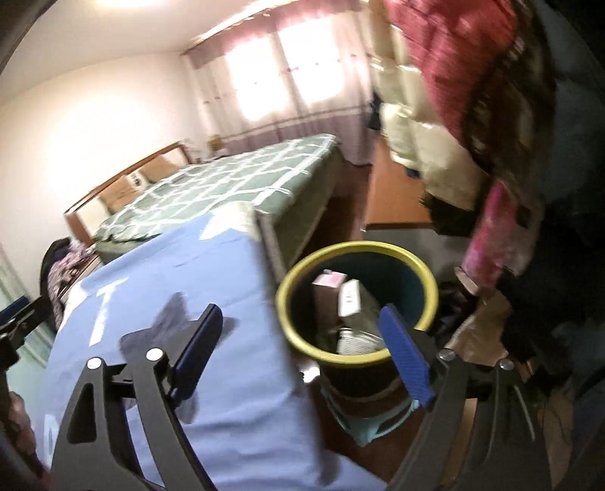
Need to know the nearer one: the yellow-rimmed dark bin near [423, 275] or the blue-covered table near [235, 396]. Answer: blue-covered table
Tell me how far into the scene the pink carton near [329, 281] sits, measured from the camera. Answer in millimetres. Digits only. Answer: 386
How far off is the pale green carton near [349, 298] from whoever took this picture, in millimetres? Digits only. Answer: 348
Camera-to-point at [126, 311] range, in millimetres? Digits only. Answer: 335
